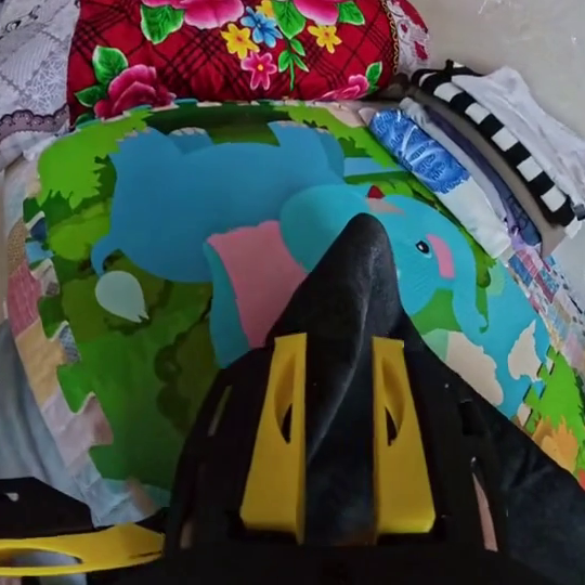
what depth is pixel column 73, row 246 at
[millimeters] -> Estimated at 271 mm.
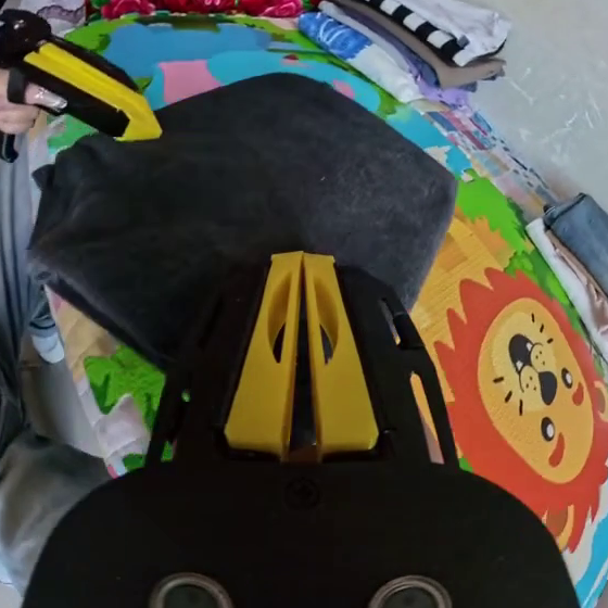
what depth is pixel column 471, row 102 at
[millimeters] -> Estimated at 638 mm.
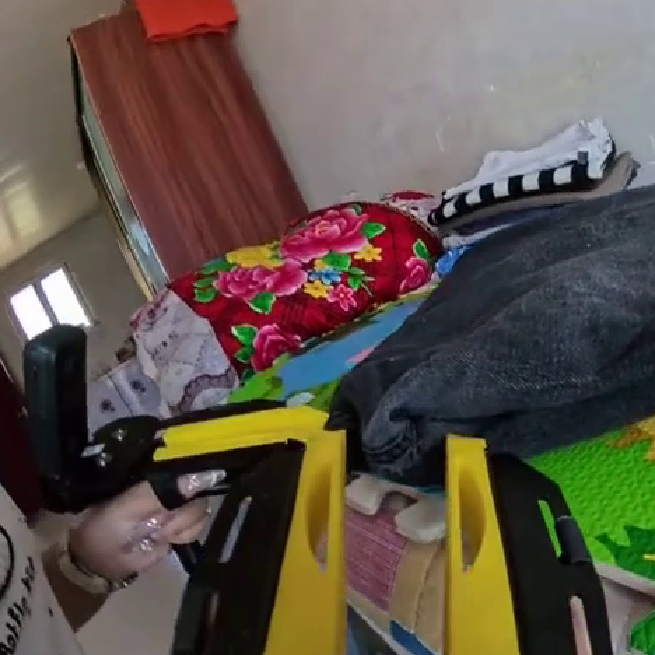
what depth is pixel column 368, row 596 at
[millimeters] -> Estimated at 212 mm.
